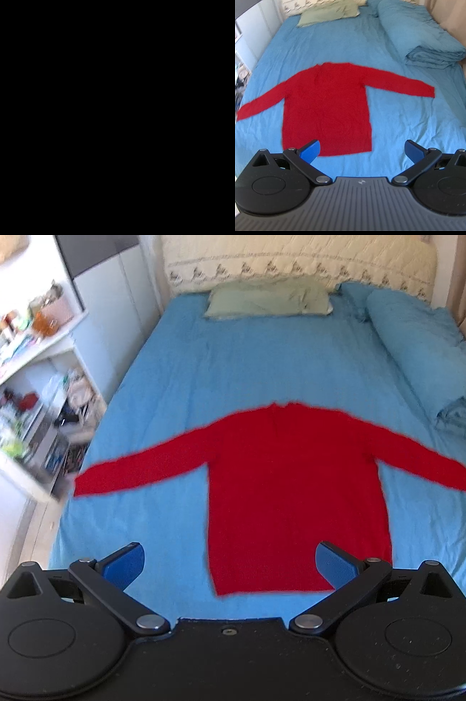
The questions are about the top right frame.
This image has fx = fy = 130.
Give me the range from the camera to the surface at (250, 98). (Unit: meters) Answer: 0.739 m
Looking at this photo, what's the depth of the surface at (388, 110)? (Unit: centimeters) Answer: 64.2 cm
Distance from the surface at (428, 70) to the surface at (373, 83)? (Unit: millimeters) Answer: 419 mm
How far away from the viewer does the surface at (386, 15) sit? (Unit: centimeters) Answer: 92.1 cm
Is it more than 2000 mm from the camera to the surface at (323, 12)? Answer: no
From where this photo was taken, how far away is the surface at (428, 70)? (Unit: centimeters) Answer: 74.3 cm
